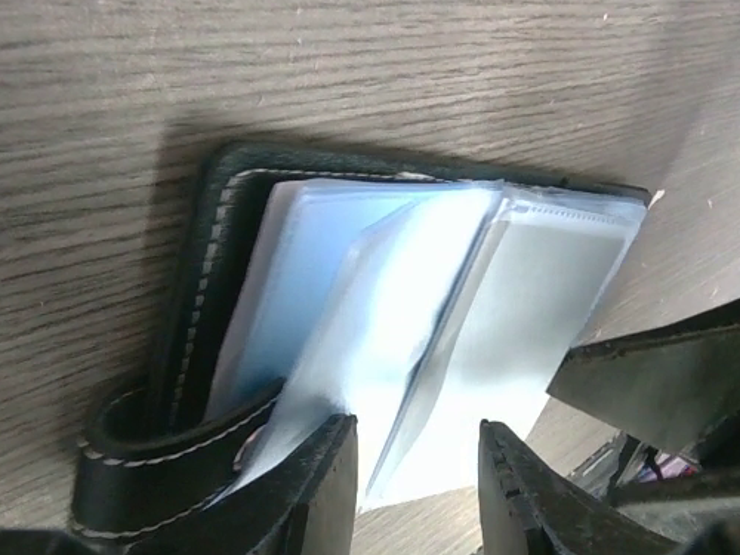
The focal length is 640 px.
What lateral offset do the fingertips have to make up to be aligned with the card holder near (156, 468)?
4.2 centimeters left.
